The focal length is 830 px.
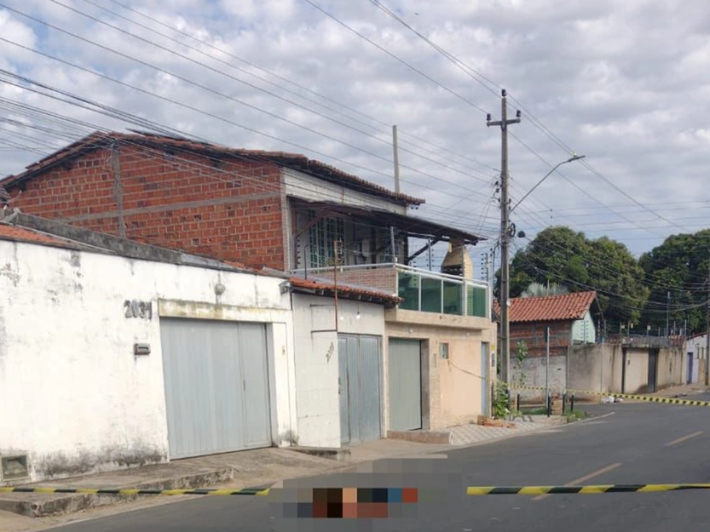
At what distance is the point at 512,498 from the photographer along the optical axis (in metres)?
10.6

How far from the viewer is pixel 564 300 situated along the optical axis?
44294 mm

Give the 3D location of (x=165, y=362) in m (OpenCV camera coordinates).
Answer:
(-3.36, 1.71, 14.67)

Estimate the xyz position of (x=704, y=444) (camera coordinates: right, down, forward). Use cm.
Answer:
(733, 375, 1784)

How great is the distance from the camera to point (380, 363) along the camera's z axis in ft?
71.9

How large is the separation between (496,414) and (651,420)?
4852 mm

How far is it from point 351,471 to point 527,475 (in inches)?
208

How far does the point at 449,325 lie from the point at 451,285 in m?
1.24

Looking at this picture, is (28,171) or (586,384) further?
(586,384)

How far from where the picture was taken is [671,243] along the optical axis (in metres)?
70.1

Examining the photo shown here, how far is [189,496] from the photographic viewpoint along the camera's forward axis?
39.0 feet

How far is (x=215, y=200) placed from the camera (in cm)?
2269

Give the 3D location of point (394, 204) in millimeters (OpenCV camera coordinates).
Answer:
(1317, -2075, 28055)

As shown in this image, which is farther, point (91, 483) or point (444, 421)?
point (444, 421)

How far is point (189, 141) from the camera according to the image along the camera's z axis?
21784 mm

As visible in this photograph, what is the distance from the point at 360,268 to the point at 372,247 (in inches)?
177

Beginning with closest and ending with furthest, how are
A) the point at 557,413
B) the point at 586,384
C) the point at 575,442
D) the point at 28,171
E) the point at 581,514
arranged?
1. the point at 581,514
2. the point at 575,442
3. the point at 28,171
4. the point at 557,413
5. the point at 586,384

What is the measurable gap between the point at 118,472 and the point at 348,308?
26.4 feet

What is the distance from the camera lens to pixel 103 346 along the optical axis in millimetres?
13295

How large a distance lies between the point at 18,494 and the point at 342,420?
10111 millimetres

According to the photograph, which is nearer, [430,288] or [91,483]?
[91,483]

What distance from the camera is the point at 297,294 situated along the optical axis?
60.0ft

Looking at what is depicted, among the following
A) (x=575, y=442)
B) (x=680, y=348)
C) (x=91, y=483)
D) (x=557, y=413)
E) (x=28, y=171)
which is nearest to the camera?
(x=91, y=483)
